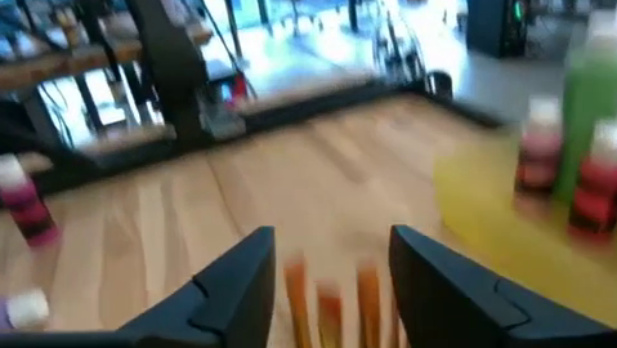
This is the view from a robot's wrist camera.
the surface at (x=254, y=320) vs the surface at (x=23, y=61) nearer camera ... The surface at (x=254, y=320).
the surface at (x=360, y=93) depth from viewpoint ... 0.70 m.
the surface at (x=71, y=49) camera depth ... 1.47 m.
spatial distance the surface at (x=254, y=320) to the surface at (x=486, y=330) ... 0.04 m.
range to the surface at (x=379, y=47) ... 2.59 m.
distance from camera to the surface at (x=560, y=1) ... 3.12 m.
sensor-to-surface at (x=486, y=330) distance ... 0.06 m.
